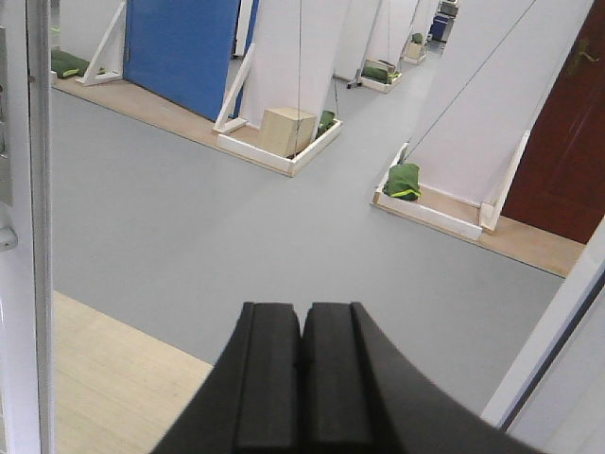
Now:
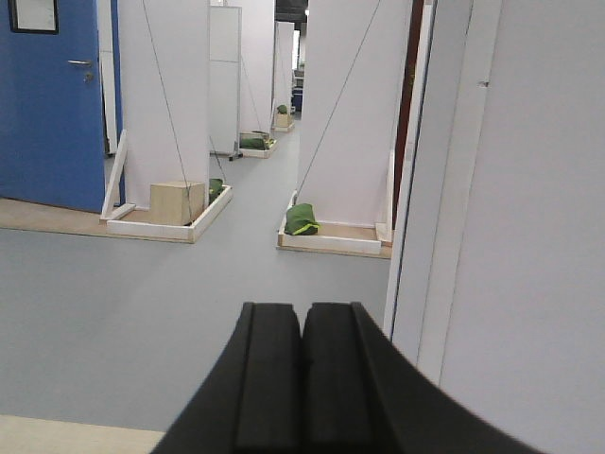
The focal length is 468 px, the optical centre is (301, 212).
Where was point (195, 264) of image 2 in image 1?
[288, 201]
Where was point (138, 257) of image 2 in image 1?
[238, 180]
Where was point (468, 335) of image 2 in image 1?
out of view
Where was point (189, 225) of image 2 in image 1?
[292, 158]
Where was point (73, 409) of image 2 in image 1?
[153, 322]
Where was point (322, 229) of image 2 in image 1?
[422, 196]
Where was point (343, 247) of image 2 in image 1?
[439, 223]
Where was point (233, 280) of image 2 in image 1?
[319, 229]
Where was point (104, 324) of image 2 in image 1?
[195, 244]
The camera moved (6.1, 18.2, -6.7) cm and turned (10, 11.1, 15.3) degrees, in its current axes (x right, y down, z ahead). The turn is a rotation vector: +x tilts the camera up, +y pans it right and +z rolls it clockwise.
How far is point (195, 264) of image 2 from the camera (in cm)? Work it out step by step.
Same point in image 1: (288, 201)
Lens distortion: small
With the camera's turn undone = (288, 201) rotated by (-10, -11.1, -15.3) degrees = (204, 300)
Shift in y = 300 − 264 = 36 px
Pixels from centre = 300 − 212 = 88 px
Depth = (focal length × move down − pixels from centre × move ahead) / shift = (468 × 18.2 − 88 × (-6.7)) / 36 = (8517.6 − (-589.6)) / 36 = 9107.2 / 36 = 253.0 cm
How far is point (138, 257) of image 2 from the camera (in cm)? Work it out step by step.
Same point in image 1: (238, 180)
Lens distortion: small
With the camera's turn undone = (238, 180) rotated by (-10, -11.1, -15.3) degrees = (147, 293)
Shift in y = 293 − 257 = 36 px
Pixels from centre = 293 − 212 = 81 px
Depth = (focal length × move down − pixels from centre × move ahead) / shift = (468 × 18.2 − 81 × (-6.7)) / 36 = (8517.6 − (-542.7)) / 36 = 9060.3 / 36 = 251.7 cm
